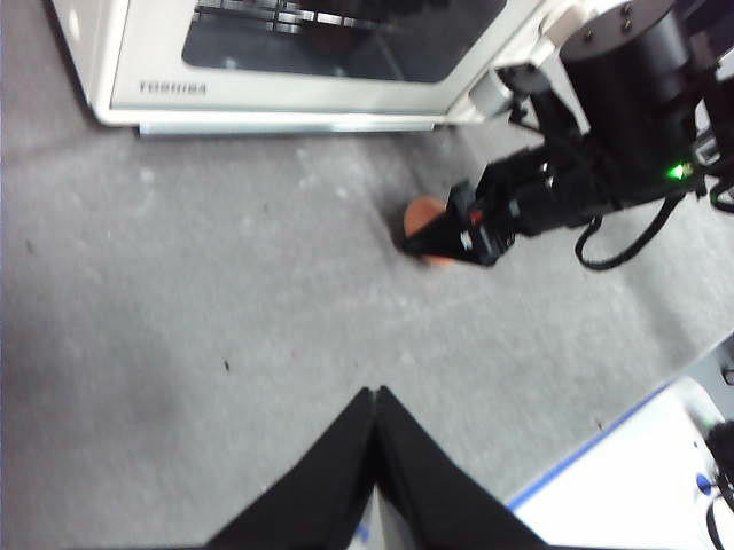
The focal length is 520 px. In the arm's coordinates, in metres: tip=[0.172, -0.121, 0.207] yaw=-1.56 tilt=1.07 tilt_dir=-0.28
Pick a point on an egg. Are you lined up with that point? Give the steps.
Egg: pixel (421, 211)
Where the gripper would land if lowered vertically: (202, 540)
Gap right in the image ≈ 0.126 m
Gap up in the image ≈ 0.253 m
Image right, in the arm's axes = (cos(yaw), sin(yaw)) = (cos(-1.56), sin(-1.56)) = (0.011, -1.000)
Image up, in the arm's axes = (-sin(yaw), cos(yaw)) = (1.000, 0.011)
Move = gap right · image right + gap up · image up = 0.126 · (0.011, -1.000) + 0.253 · (1.000, 0.011) = (0.254, -0.123) m
Goal = tip + move = (0.172, -0.121) + (0.254, -0.123) = (0.426, -0.244) m
Distance to move = √(0.254² + (-0.123)²) = 0.282 m
Lined up (within 0.02 m)? 0.282 ≥ 0.02, so no
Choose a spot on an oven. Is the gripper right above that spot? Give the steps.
Oven: pixel (288, 103)
Where the gripper would land if lowered vertically: (202, 540)
Gap right in the image ≈ -0.005 m, ignoring height (the point only appears right of the landing spot because of the viewpoint)
Gap up in the image ≈ 0.277 m
Image right, in the arm's axes = (cos(yaw), sin(yaw)) = (cos(-1.56), sin(-1.56)) = (0.011, -1.000)
Image up, in the arm's axes = (-sin(yaw), cos(yaw)) = (1.000, 0.011)
Move = gap right · image right + gap up · image up = -0.005 · (0.011, -1.000) + 0.277 · (1.000, 0.011) = (0.277, 0.008) m
Goal = tip + move = (0.172, -0.121) + (0.277, 0.008) = (0.449, -0.113) m
Distance to move = √(0.277² + 0.008²) = 0.277 m
Lined up (within 0.02 m)? 0.277 ≥ 0.02, so no
